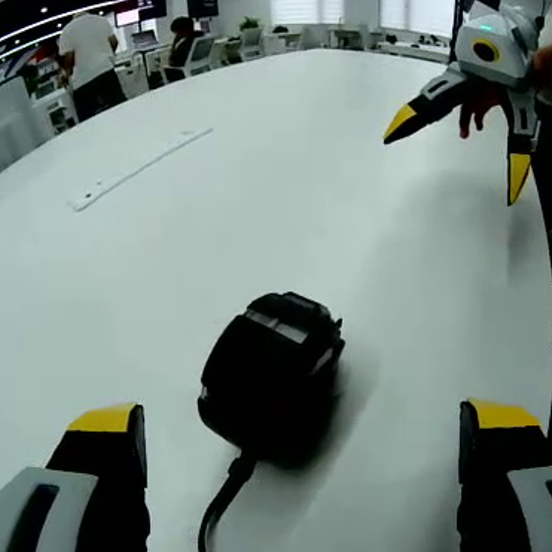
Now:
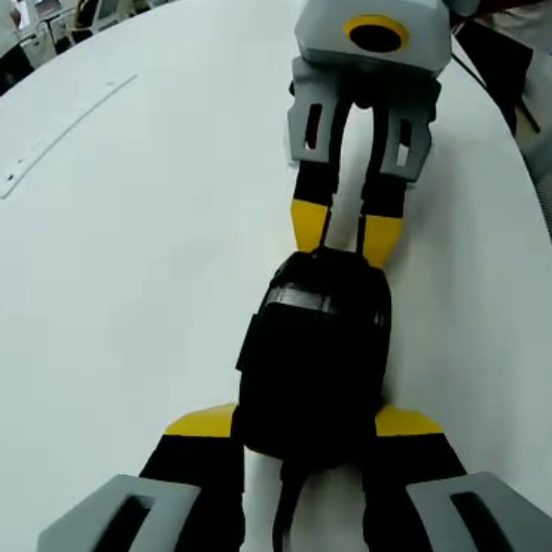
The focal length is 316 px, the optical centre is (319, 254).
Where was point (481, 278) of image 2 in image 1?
[470, 341]
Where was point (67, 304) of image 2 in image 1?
[124, 298]
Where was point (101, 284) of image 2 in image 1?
[155, 291]
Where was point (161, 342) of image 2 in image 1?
[189, 341]
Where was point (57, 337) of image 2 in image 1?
[109, 320]
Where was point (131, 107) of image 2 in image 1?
[209, 156]
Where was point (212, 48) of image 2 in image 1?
[288, 112]
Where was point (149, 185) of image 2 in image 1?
[211, 224]
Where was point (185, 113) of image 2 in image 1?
[253, 169]
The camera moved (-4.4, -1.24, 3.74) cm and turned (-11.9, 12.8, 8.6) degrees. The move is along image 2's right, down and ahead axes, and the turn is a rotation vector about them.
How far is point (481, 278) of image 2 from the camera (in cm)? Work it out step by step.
Same point in image 1: (470, 341)
Lens distortion: too large to triangulate
Estimated depth ≈ 19.4 cm
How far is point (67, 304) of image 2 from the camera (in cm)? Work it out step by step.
Same point in image 1: (124, 298)
Lens distortion: too large to triangulate
Estimated depth ≈ 17.1 cm
